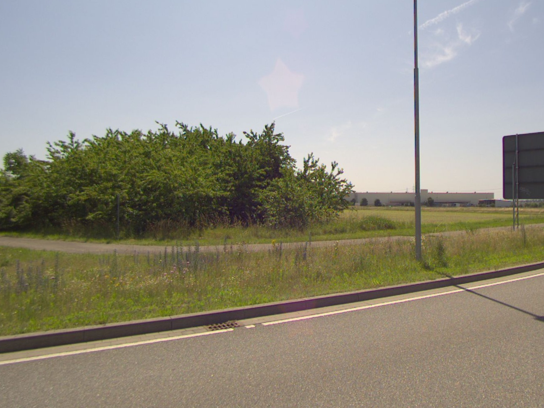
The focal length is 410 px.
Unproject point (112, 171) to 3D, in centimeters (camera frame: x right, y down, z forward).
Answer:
(-987, -193, 2655)

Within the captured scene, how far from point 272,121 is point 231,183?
5.38 meters

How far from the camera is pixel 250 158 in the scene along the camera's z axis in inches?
1030

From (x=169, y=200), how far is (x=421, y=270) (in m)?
19.0

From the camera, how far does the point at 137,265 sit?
1121 centimetres

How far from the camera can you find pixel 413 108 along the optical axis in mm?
9649

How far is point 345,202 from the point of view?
27.7 m

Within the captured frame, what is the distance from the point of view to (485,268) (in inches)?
345

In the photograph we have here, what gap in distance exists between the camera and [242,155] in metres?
25.2

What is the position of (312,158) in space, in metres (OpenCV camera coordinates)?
(2.80, -2.95, 27.70)

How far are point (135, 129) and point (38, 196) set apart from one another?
778 centimetres

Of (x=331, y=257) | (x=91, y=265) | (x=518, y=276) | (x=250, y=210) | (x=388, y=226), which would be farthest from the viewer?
(x=250, y=210)

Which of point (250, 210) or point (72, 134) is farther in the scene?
point (72, 134)

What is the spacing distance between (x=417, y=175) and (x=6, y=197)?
31.8 metres

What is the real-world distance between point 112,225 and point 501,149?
71.3ft

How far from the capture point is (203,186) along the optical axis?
2258 cm

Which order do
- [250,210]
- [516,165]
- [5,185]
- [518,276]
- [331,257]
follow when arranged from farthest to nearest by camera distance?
[5,185] > [250,210] > [516,165] > [331,257] > [518,276]

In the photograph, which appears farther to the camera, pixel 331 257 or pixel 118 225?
pixel 118 225

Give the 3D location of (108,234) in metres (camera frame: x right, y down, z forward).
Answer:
(-8.91, 1.59, 23.63)

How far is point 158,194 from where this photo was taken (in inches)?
927

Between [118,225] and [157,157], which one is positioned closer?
[118,225]

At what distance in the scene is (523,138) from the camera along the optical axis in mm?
18761

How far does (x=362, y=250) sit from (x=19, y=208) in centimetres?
2776
